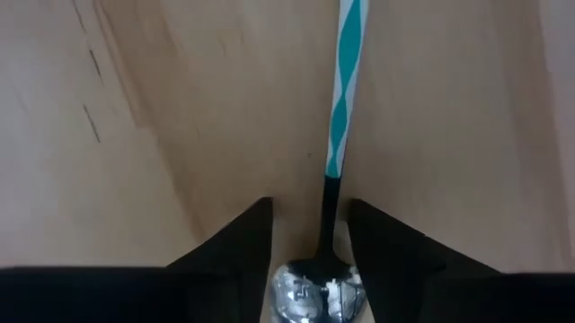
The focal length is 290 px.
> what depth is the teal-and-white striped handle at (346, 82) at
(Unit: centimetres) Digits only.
9.2
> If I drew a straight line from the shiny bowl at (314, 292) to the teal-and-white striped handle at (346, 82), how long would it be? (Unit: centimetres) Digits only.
7.2
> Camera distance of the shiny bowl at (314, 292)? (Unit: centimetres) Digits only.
10.1
